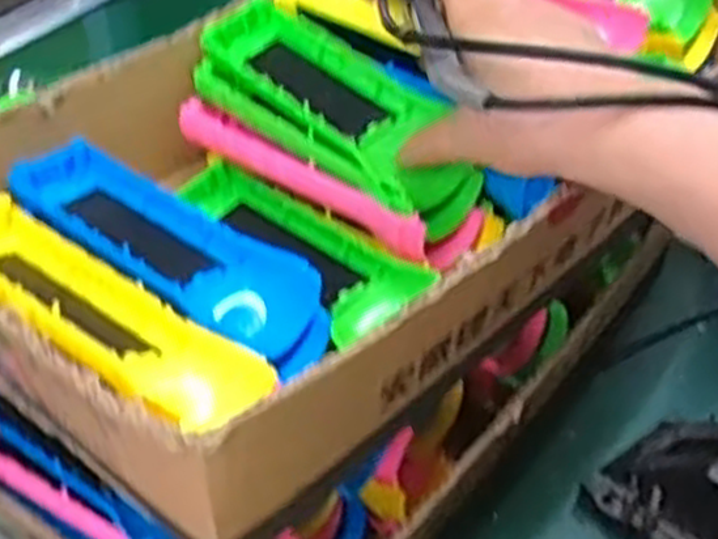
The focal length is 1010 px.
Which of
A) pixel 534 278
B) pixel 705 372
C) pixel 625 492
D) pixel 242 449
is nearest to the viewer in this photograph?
pixel 242 449

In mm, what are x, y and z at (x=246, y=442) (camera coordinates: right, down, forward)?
(-34, 53, 307)

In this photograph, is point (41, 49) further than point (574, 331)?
Yes

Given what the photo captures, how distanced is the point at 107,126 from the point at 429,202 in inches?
6.28

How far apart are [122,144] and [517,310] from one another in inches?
8.37

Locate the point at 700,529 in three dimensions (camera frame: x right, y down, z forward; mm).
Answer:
(160, 122, 471)

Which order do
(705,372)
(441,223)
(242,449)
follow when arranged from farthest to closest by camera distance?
(705,372), (441,223), (242,449)

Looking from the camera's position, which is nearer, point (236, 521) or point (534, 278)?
point (236, 521)

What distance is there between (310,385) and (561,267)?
156 millimetres

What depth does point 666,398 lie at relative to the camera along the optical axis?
1.945ft

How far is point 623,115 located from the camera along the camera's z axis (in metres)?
0.35

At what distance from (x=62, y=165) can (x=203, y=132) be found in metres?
0.07

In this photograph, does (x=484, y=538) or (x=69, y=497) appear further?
(x=484, y=538)

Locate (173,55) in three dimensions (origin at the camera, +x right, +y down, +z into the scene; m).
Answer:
(-0.091, -0.105, 0.495)

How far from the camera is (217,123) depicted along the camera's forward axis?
47.4 cm

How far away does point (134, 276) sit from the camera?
0.40 metres

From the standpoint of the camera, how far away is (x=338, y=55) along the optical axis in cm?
48.7

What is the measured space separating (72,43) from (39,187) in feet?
2.07

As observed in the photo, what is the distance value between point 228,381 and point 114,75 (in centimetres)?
19.0

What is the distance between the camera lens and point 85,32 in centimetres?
103.3

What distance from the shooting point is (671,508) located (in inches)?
18.81

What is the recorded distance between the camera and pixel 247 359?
36.1cm

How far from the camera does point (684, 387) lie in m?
0.59
